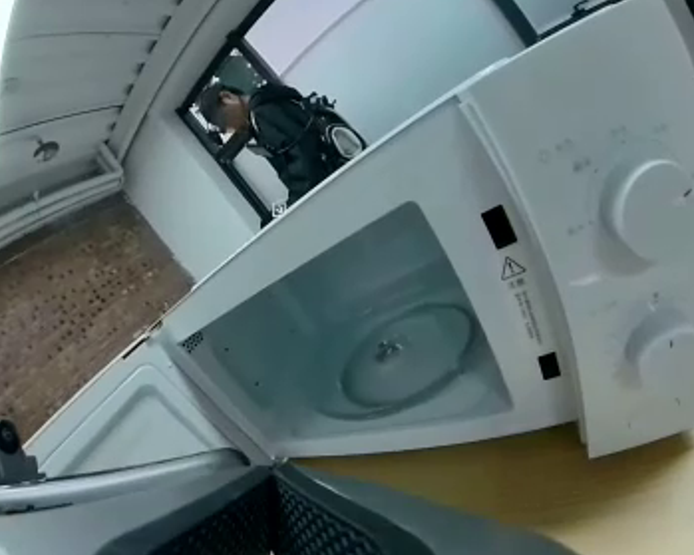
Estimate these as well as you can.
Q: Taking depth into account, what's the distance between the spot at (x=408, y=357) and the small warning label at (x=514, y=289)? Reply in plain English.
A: Best guess: 21 centimetres.
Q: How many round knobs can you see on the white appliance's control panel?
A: You can see two round knobs on the control panel.
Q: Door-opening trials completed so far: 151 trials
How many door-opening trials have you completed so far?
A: I have completed 151 trials so far.
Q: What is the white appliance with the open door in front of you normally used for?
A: Heating food
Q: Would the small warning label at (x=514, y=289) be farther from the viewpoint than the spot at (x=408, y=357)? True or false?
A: false
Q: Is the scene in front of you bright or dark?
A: Bright
